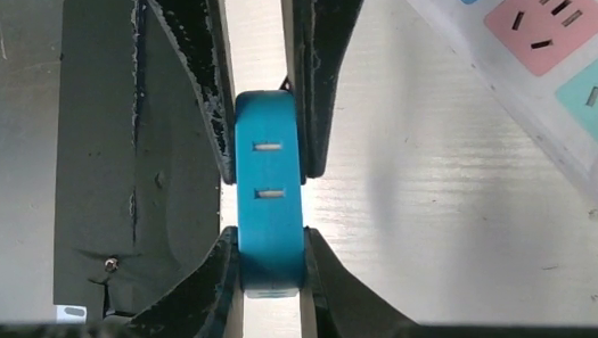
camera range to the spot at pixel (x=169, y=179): 11.8 inches
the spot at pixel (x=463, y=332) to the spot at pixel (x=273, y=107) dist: 4.0 inches
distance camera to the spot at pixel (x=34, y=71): 13.7 inches
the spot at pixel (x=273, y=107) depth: 5.2 inches
